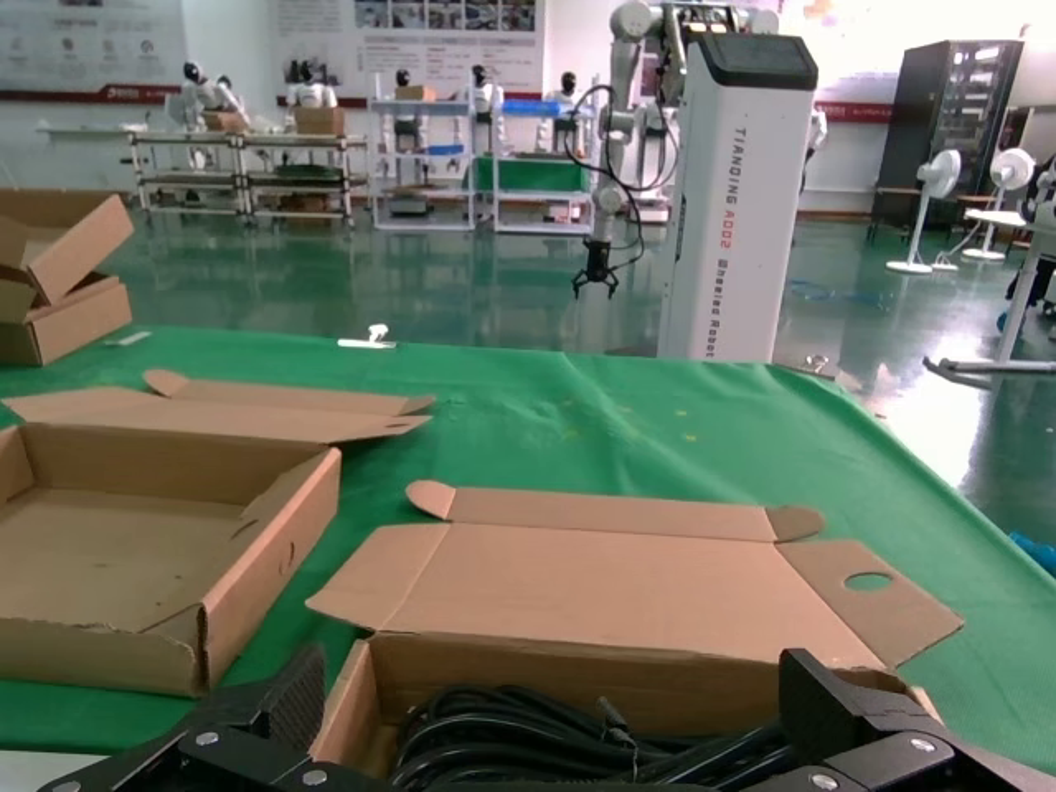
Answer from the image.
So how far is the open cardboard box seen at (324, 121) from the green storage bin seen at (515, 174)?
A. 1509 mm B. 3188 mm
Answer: A
